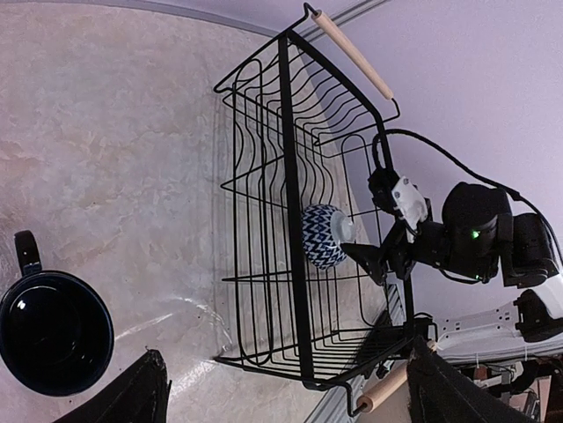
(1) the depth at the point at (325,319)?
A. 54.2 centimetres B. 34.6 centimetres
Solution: A.
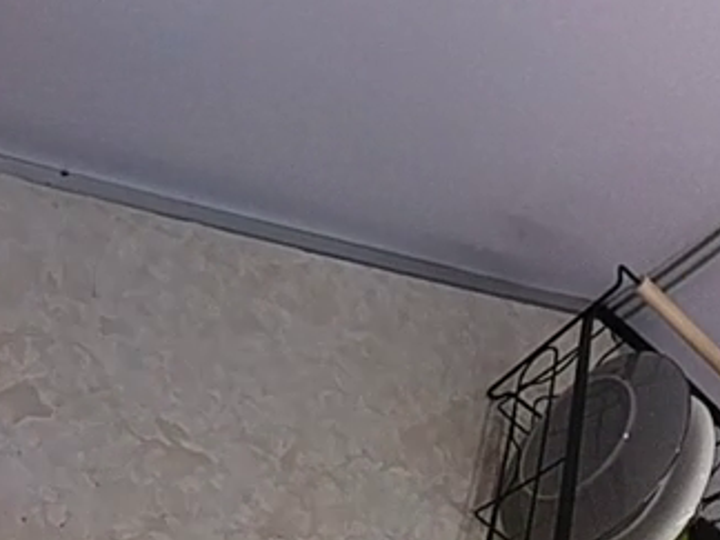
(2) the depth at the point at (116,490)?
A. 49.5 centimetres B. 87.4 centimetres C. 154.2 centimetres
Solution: A.
